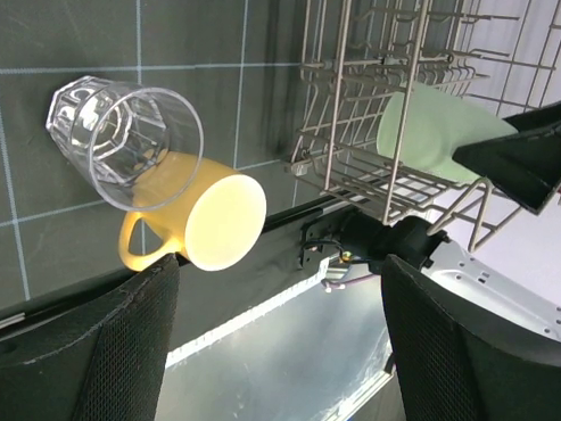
1. Guess how far pixel (99,312) is from the lens.
A) 96 mm B) 48 mm C) 384 mm D) 192 mm
A)
2. Guess how far pixel (431,274) is from the lens.
A) 366 mm B) 825 mm C) 550 mm D) 1240 mm
C)
3. Guess how far pixel (62,417) is from the lens.
A) 131 mm B) 21 mm C) 71 mm D) 38 mm
C)
4. Guess how far pixel (155,278) is from the lens.
A) 122 mm B) 242 mm
A)
5. Guess how far pixel (139,402) is from the lens.
A) 492 mm B) 230 mm C) 1053 mm D) 108 mm
D)
